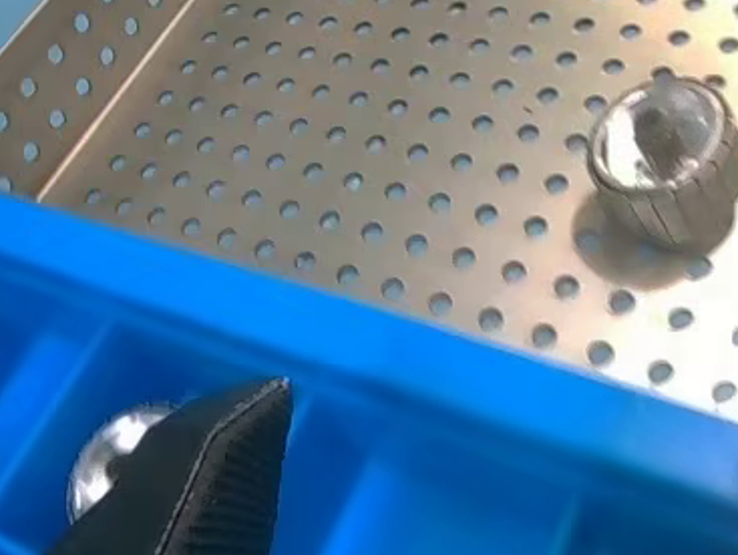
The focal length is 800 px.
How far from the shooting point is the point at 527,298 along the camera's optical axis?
0.200 meters

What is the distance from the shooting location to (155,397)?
186 mm

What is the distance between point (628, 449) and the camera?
111mm

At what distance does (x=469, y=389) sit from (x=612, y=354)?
0.076 metres

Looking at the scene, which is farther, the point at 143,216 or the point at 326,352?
the point at 143,216

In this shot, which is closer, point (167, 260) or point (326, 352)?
point (326, 352)

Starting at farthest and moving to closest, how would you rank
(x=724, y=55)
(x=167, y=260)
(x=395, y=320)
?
(x=724, y=55)
(x=167, y=260)
(x=395, y=320)

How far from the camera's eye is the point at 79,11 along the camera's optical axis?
285 millimetres

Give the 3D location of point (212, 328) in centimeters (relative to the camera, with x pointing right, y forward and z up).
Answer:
(-2.9, 15.1, -1.0)

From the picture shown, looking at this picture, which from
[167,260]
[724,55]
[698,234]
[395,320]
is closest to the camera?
[395,320]

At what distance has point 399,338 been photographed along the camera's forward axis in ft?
0.443

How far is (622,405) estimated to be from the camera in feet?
0.376

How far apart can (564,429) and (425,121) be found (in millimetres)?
146

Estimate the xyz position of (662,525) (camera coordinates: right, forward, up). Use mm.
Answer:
(47, 118, -39)

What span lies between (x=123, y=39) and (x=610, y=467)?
9.85 inches

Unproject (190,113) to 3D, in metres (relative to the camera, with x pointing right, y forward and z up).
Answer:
(-0.060, 0.281, 0.056)

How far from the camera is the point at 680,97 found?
18.2cm

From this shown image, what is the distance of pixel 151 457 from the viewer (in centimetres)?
7.8

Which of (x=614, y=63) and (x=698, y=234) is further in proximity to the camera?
(x=614, y=63)

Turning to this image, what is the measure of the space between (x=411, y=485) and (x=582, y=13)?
0.160m

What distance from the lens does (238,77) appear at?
0.283 metres

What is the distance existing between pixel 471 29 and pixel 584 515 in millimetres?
177
